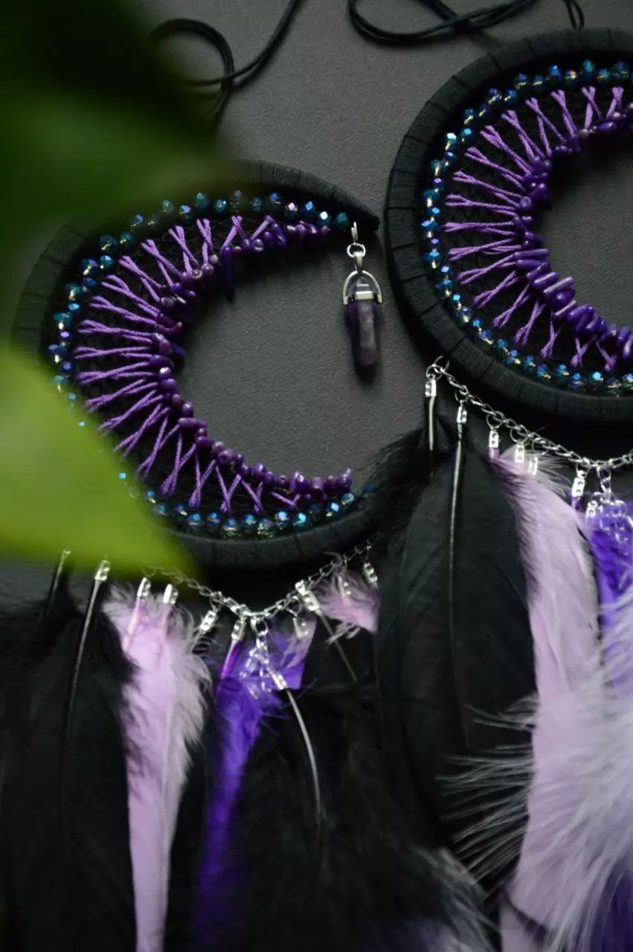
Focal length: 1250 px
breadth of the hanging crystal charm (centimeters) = 1
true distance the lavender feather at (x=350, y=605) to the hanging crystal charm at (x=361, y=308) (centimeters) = 10
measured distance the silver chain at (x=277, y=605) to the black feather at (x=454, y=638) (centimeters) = 7
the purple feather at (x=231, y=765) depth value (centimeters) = 38
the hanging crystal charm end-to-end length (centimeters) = 5
